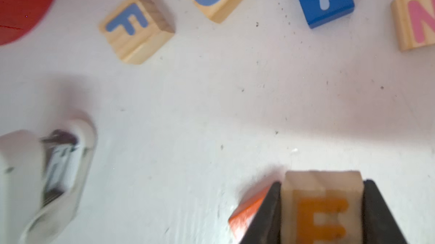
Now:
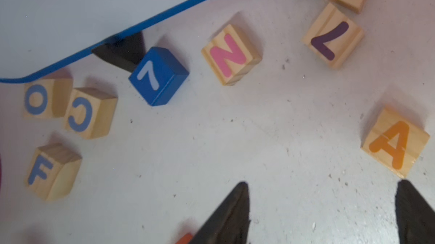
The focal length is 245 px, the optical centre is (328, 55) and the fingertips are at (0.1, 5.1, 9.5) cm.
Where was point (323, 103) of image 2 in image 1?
out of view
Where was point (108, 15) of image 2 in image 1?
out of view
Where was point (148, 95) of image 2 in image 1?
[309, 10]
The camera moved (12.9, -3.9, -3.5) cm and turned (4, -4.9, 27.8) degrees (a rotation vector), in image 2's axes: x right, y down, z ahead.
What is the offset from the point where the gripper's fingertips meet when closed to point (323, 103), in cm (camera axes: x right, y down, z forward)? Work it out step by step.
Same point in image 1: out of view, so can't triangulate
Estimated depth ≈ 17.7 cm
Right of the camera ≈ -0.4 cm
Down from the camera ≈ 3.3 cm
From the fingertips = (right, down, depth) − fingertips = (-0.4, 3.3, 17.7) − (0.1, 5.1, 9.5) = (-0.5, -1.8, 8.2) cm
Between the fingers? no
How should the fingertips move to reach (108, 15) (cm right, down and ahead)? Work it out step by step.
Same point in image 1: out of view, so can't triangulate
Estimated depth ≈ 17.4 cm
Right of the camera = (x − centre x) × depth / focal length = (108 − 328) × 17.4 / 245 = -15.6 cm
Down from the camera = (y − centre y) × depth / focal length = (15 − 55) × 17.4 / 245 = -2.8 cm
From the fingertips = (right, down, depth) − fingertips = (-15.6, -2.8, 17.4) − (0.1, 5.1, 9.5) = (-15.7, -7.9, 7.9) cm
Between the fingers? no
